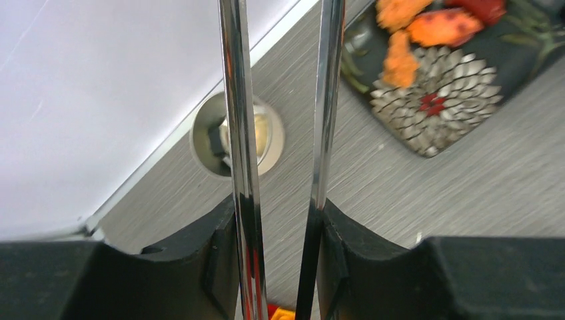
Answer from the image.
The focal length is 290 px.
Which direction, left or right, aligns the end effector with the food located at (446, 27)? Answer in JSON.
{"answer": "right"}
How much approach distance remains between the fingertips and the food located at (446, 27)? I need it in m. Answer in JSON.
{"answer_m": 0.24}
